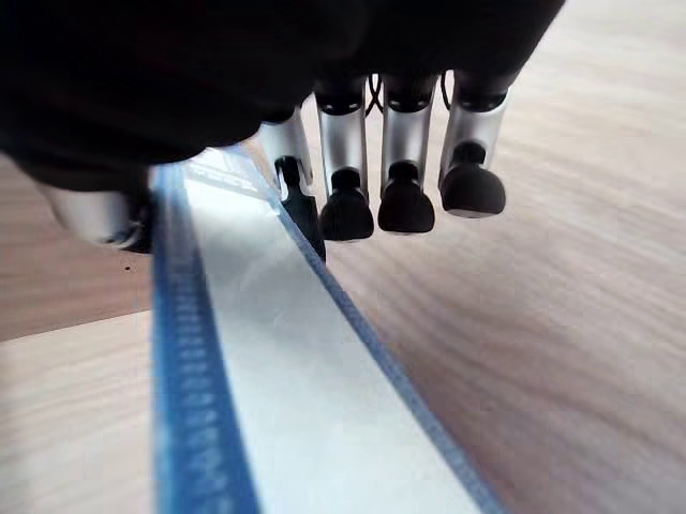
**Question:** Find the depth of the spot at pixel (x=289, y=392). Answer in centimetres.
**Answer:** 6.6 centimetres

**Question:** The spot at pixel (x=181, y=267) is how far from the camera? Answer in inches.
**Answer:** 3.1 inches

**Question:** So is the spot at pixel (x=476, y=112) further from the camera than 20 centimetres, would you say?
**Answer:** No

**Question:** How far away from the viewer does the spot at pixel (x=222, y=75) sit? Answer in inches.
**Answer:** 2.2 inches

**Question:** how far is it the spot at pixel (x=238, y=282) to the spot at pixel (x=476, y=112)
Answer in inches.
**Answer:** 3.6 inches

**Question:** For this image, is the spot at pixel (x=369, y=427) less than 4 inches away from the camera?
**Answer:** Yes

